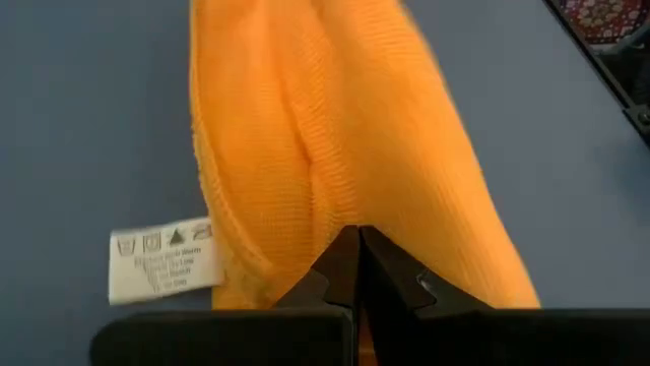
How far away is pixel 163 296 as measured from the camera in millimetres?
98

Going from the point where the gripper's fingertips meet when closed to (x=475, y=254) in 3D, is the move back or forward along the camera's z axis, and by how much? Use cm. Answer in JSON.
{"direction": "back", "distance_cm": 2.4}

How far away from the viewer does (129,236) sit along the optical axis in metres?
0.101

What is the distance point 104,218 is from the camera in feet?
0.331

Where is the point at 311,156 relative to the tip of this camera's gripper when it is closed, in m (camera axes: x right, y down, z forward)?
(-0.016, -0.029, 0.006)

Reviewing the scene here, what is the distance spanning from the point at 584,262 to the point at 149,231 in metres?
0.173

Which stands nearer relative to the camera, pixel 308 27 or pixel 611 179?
pixel 308 27

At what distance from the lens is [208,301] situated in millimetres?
101

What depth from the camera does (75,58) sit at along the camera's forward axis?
0.388ft

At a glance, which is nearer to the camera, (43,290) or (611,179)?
(43,290)

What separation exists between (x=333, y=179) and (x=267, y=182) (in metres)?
0.022

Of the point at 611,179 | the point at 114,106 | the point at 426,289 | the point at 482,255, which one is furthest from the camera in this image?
the point at 611,179

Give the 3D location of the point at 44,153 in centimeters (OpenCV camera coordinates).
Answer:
(-9.0, -1.0, 10.3)

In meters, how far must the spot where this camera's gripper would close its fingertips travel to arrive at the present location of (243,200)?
0.041

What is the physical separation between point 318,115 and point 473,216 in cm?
6.1

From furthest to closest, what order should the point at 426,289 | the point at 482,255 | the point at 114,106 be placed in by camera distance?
the point at 114,106 → the point at 482,255 → the point at 426,289

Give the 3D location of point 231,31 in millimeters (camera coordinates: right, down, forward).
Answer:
(-40, -63, 134)

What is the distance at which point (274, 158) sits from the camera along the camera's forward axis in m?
0.115

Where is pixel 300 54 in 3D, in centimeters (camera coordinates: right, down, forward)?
(-1.1, -5.0, 12.5)

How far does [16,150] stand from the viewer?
100 mm

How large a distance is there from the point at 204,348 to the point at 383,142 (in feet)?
0.258

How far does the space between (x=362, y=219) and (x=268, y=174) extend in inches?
1.39

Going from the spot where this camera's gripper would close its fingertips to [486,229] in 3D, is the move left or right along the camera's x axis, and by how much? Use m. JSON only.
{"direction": "right", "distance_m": 0.033}

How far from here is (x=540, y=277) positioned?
0.436 ft

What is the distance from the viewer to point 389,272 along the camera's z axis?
0.073 metres

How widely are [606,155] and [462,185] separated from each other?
13.3cm

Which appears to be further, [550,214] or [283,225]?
[550,214]
